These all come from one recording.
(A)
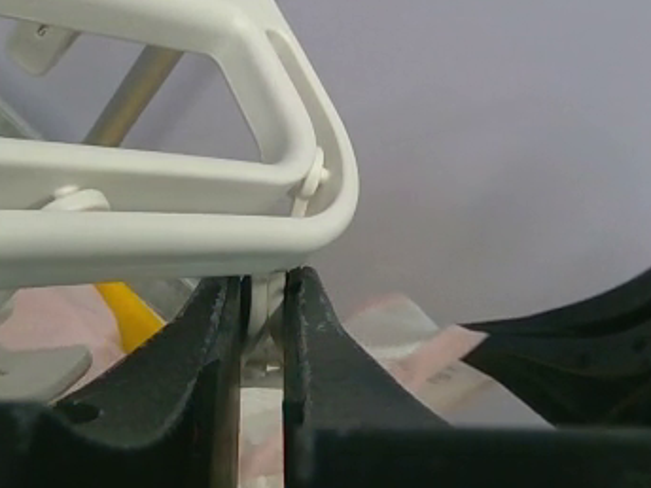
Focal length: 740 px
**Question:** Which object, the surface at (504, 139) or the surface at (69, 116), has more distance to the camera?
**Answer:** The surface at (69, 116).

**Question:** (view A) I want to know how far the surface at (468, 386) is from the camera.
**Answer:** 14.9 inches.

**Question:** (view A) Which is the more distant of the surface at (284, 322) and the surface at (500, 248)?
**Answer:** The surface at (500, 248).

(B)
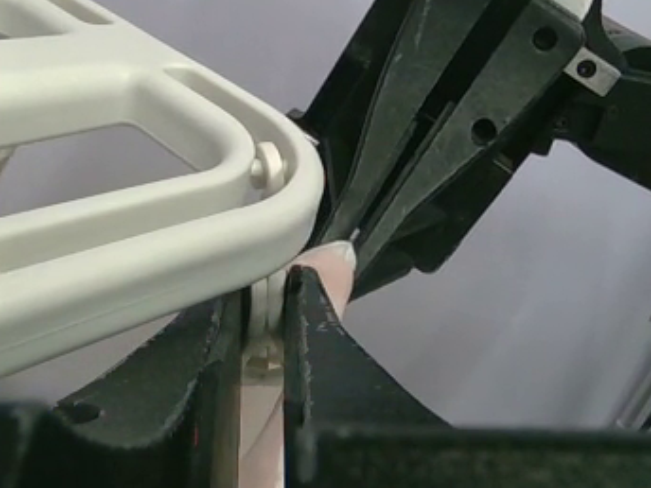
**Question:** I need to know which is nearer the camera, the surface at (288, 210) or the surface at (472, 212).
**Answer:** The surface at (288, 210).

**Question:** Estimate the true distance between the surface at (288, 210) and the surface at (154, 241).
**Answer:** 0.9 inches.

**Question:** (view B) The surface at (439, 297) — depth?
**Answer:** 30.3 inches.

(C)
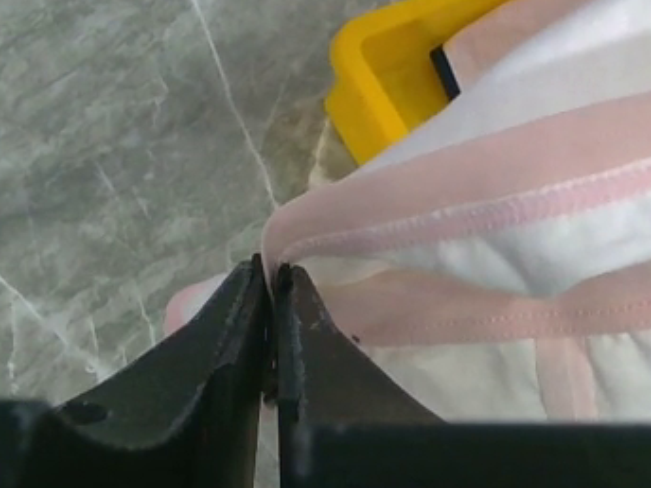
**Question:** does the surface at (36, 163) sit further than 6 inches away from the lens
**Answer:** Yes.

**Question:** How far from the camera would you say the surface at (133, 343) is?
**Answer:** 13.0 inches.

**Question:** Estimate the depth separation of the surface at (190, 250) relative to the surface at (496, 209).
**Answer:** 9.0 inches.

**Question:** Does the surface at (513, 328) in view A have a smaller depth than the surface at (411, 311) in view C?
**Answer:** No.

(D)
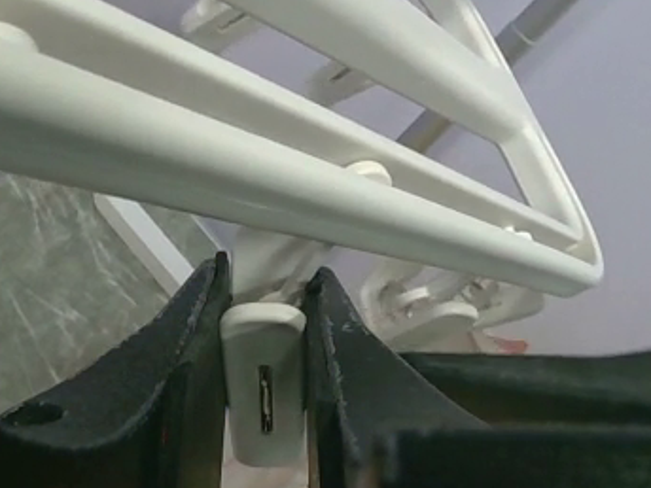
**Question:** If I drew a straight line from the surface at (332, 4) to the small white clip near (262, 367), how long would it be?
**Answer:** 2.7 inches.

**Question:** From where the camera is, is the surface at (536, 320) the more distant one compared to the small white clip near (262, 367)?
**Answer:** Yes.

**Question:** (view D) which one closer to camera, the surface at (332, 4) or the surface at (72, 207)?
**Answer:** The surface at (332, 4).

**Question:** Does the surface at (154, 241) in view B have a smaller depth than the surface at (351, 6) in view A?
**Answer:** Yes.

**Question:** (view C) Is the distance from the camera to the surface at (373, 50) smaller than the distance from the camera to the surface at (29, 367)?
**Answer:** No.

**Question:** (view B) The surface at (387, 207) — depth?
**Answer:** 8.5 inches.

